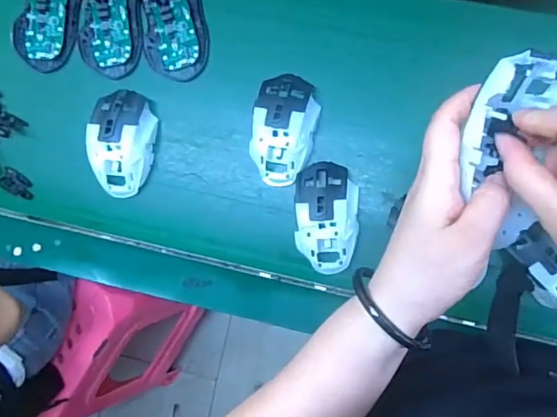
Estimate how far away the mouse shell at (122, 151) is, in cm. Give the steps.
Opposite edges: (129, 90), (114, 198)
Physical size ≈ 12.0 cm
Apparent size = √((129 − 114)² + (198 − 90)²) = 109 px
Focal length ≈ 500 px
Depth = focal length × physical size ÷ apparent size = 500 × 12.0 ÷ 109 = 55.0 cm
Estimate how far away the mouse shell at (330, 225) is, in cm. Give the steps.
Opposite edges: (327, 161), (326, 276)
Physical size ≈ 12.1 cm
Apparent size = √((327 − 326)² + (276 − 161)²) = 115 px
Depth = focal length × physical size ÷ apparent size = 500 × 12.1 ÷ 115 = 52.6 cm
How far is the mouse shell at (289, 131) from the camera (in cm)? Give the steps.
Opposite edges: (295, 75), (268, 186)
Physical size ≈ 12.2 cm
Apparent size = √((295 − 268)² + (186 − 75)²) = 114 px
Depth = focal length × physical size ÷ apparent size = 500 × 12.2 ÷ 114 = 53.5 cm
